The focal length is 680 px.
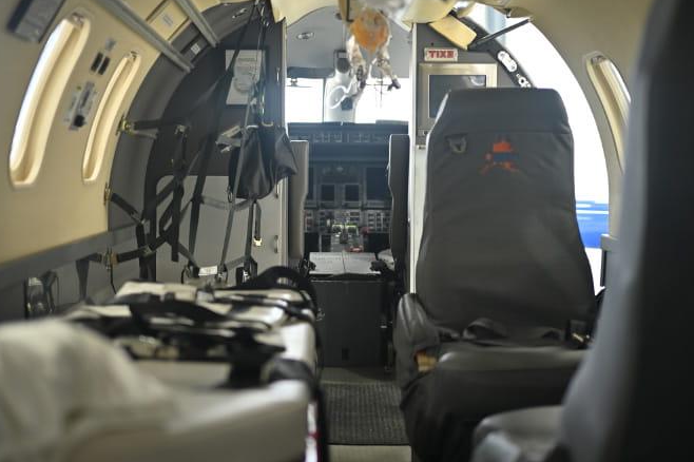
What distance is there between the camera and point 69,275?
16.1 ft

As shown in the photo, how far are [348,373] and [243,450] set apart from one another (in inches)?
194

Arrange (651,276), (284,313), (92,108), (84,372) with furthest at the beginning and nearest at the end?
1. (92,108)
2. (284,313)
3. (651,276)
4. (84,372)

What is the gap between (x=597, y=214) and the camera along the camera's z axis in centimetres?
776

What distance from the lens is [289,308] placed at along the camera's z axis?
2.47 m

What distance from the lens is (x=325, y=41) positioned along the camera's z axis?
9591mm

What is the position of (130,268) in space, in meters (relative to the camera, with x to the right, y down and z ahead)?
(-2.11, 0.37, 6.58)

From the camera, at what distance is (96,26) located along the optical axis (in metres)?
4.13

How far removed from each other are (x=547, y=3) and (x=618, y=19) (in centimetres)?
75

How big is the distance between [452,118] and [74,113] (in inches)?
104

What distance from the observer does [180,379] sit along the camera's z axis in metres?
1.68

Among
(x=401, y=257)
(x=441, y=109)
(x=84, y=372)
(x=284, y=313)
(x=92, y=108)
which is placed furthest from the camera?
(x=401, y=257)

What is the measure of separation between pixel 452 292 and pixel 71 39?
280 cm

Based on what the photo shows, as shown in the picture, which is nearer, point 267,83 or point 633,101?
point 633,101

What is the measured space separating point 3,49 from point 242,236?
3.83 metres

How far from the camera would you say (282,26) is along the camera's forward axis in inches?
269

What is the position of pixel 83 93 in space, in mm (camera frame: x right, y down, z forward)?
(-1801, -942, 4621)

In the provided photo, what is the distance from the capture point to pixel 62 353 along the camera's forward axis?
1.10m

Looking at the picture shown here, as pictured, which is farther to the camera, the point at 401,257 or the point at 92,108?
the point at 401,257

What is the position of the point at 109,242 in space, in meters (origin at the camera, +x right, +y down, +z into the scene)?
(-2.01, 0.09, 5.69)

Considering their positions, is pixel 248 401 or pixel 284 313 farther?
pixel 284 313

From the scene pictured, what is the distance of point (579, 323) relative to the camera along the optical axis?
3.16 m

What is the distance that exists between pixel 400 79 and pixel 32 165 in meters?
7.41
